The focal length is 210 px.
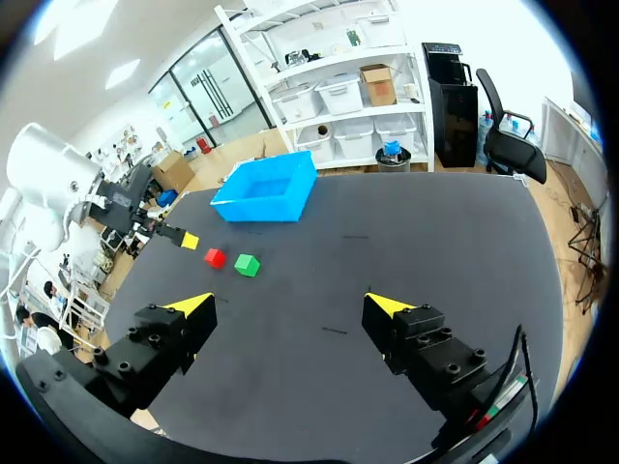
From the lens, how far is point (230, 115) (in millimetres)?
3362

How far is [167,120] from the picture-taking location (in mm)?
3650

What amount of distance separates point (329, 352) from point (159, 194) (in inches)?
160.46

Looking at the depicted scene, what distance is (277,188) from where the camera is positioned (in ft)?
1.729

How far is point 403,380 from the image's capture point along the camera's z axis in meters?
0.164

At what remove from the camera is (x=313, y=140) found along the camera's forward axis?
1572mm

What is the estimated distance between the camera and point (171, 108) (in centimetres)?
336.6

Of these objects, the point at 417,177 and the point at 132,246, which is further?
the point at 132,246

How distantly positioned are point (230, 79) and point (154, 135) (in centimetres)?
232.6

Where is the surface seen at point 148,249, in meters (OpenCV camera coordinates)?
(-0.564, 0.090, 0.618)

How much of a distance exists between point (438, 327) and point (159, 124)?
5403mm

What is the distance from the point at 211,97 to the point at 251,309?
162.58 inches

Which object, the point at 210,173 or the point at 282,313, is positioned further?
the point at 210,173

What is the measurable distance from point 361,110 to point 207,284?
1.312 m

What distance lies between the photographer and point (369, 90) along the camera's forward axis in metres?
1.041

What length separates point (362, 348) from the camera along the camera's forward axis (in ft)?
0.706

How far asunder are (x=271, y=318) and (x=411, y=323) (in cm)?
26.8

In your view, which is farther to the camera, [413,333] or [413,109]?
[413,109]

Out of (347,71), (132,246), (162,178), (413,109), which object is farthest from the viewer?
(162,178)

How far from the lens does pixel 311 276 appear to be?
1.048 ft

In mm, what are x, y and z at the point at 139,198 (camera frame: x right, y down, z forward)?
(-237, -41, 237)

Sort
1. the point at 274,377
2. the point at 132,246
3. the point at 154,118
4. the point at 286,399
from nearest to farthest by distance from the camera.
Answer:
the point at 286,399 → the point at 274,377 → the point at 132,246 → the point at 154,118

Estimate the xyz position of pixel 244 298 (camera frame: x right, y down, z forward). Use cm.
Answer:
(-9.6, 12.8, 33.8)
